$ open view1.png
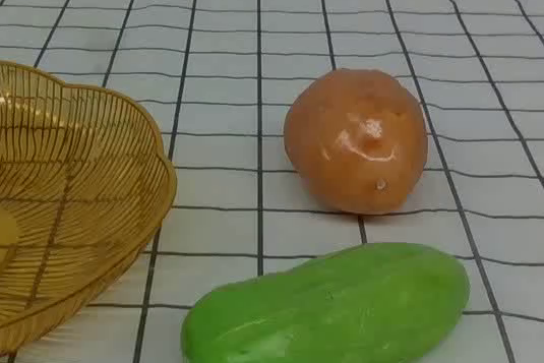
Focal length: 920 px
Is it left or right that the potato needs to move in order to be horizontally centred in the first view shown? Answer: left
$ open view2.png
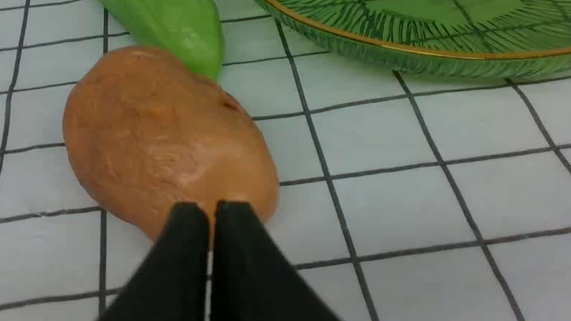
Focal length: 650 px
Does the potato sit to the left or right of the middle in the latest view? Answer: left
